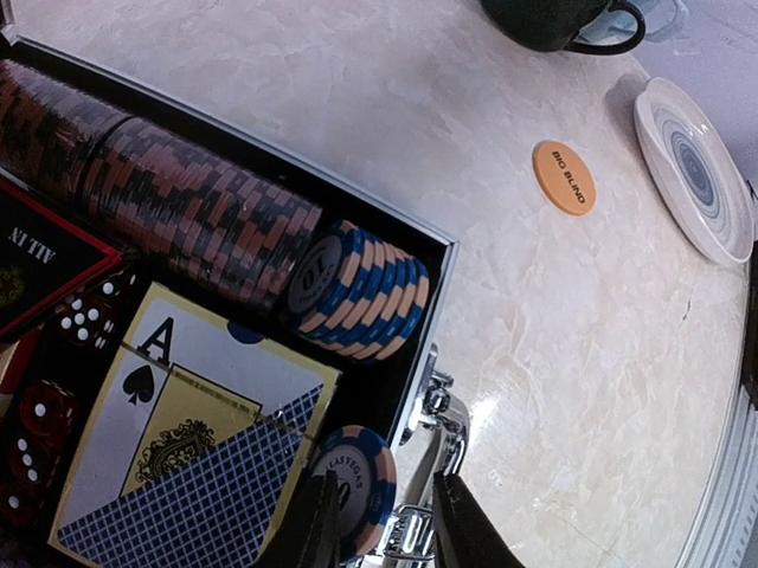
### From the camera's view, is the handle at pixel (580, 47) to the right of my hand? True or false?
true

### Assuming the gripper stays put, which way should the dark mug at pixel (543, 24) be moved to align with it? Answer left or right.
left

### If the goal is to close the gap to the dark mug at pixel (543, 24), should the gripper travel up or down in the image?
up

